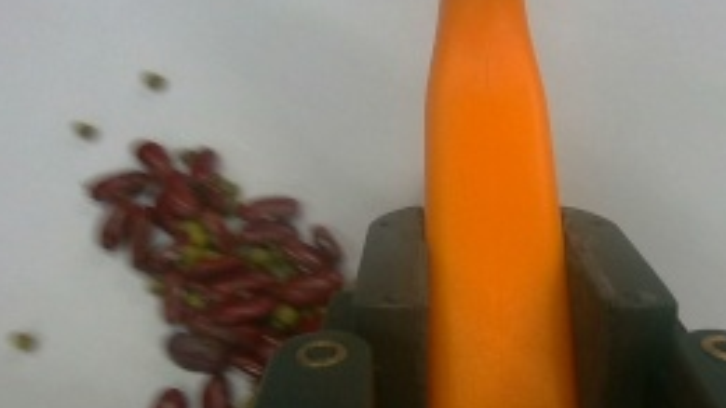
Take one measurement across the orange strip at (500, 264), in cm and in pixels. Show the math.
True size ≈ 2.0 cm
Opposite edges: (432, 266), (563, 264)
Apparent size = sqrt((563 - 432)^2 + (266 - 264)^2) = 131 px
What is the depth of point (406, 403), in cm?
8.0
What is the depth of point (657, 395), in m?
0.080
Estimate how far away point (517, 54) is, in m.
0.092
